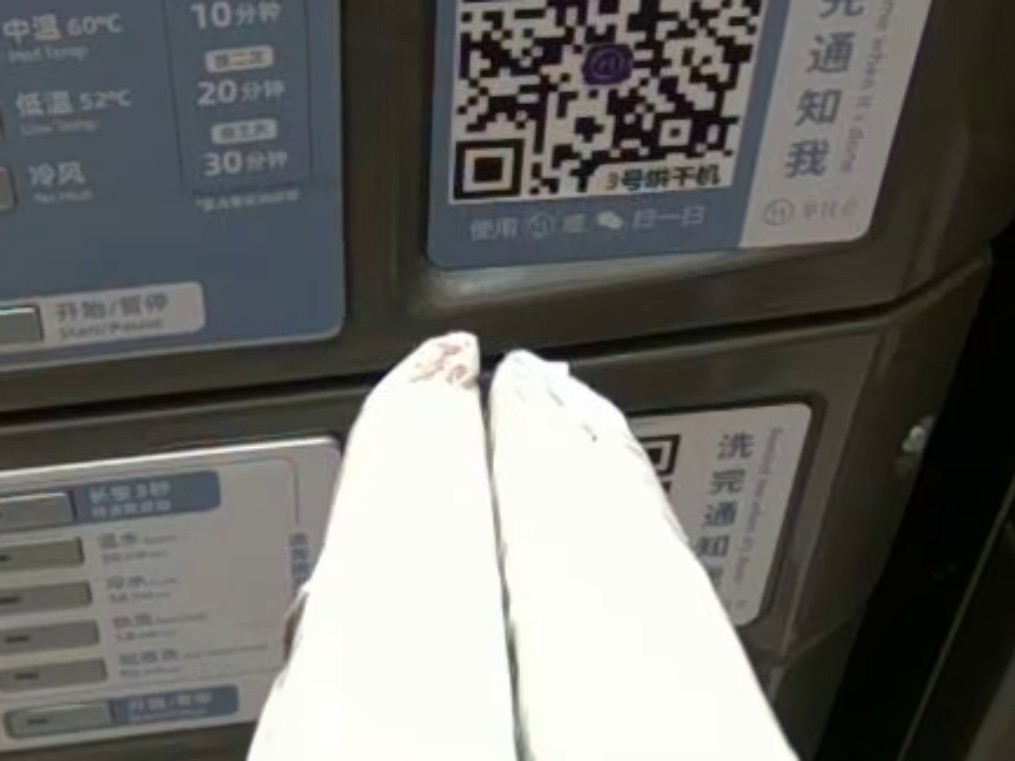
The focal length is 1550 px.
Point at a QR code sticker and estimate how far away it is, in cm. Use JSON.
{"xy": [607, 1], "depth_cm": 30.5}
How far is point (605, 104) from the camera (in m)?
0.322
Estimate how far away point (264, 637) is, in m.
0.419
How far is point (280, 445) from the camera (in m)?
0.369
